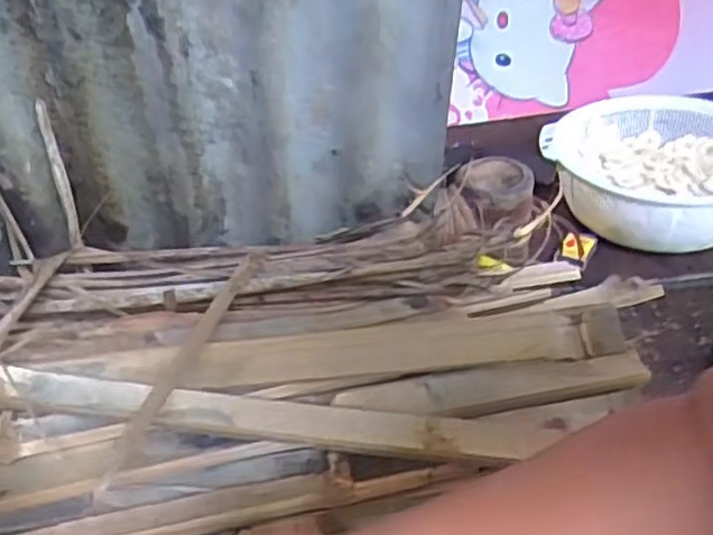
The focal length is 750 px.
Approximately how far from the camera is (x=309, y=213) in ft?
2.27

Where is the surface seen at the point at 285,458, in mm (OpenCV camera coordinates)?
(-55, 146, 578)

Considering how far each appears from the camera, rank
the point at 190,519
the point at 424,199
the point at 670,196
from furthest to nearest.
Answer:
the point at 670,196, the point at 424,199, the point at 190,519

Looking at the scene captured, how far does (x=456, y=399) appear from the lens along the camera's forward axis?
1.993 feet

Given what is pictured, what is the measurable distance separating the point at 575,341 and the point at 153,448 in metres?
0.33

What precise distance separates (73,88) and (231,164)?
5.71 inches

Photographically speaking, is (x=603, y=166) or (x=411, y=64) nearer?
(x=411, y=64)

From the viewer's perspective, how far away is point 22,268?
60.9 cm

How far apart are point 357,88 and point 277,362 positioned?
0.747ft

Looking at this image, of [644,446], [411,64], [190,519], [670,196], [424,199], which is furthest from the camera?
[670,196]

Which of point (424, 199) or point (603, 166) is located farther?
point (603, 166)

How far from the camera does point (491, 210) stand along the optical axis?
2.499ft

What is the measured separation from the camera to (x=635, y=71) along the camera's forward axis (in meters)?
1.93

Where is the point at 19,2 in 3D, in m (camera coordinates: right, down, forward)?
(-0.246, -0.193, 0.532)

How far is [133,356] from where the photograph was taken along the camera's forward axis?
0.59 m

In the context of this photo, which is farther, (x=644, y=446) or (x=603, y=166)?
(x=603, y=166)

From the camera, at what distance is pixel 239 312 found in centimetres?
62.7

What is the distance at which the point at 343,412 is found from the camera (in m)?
0.57

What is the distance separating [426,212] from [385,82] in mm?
131

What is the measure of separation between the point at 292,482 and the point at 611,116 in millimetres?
759

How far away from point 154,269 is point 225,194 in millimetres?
99

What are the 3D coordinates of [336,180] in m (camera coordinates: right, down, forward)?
(-0.018, -0.078, 0.671)

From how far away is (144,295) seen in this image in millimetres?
612
